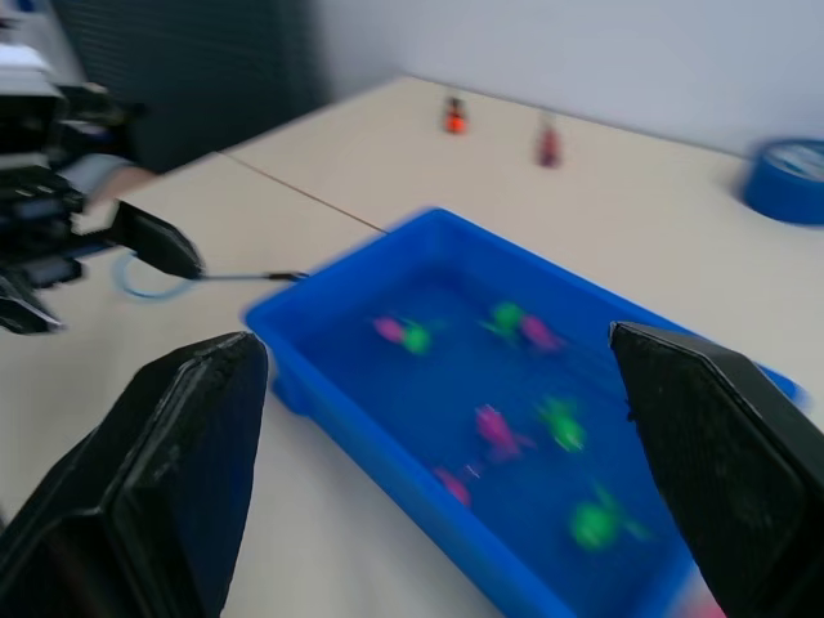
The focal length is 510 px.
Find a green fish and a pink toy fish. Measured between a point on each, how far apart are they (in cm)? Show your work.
Green fish: at (556, 412), depth: about 32.3 cm
Pink toy fish: at (493, 428), depth: about 31.4 cm
Gap in the image plane: about 4.3 cm
Depth gap = 32.3 - 31.4 = 0.9 cm
Straight-line distance = sqrt(gap in the image plane^2 + depth gap^2) = sqrt(4.3^2 + 0.9^2) = 4.4 cm
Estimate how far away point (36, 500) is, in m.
0.06
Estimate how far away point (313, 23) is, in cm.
89.8
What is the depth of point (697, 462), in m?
0.07
